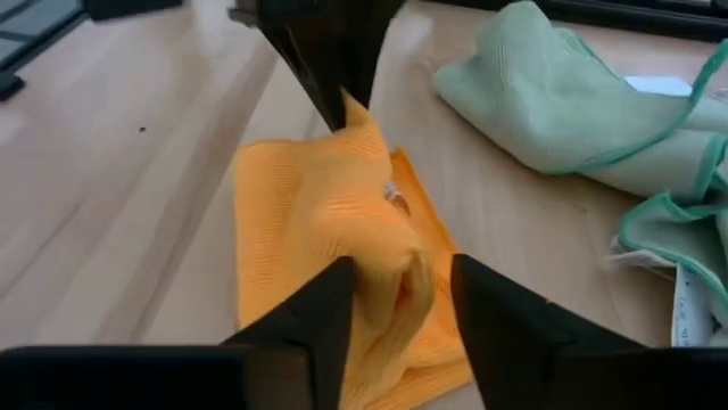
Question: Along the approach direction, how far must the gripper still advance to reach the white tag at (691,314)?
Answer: 6 cm

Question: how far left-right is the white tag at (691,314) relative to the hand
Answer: 15 cm to the right

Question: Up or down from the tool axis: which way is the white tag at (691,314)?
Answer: down

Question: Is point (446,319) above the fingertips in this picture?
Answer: no

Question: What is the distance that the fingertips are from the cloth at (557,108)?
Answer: 21 cm

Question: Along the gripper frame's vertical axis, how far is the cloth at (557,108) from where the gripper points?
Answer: 3 cm up

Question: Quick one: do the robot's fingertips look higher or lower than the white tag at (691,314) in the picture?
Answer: higher

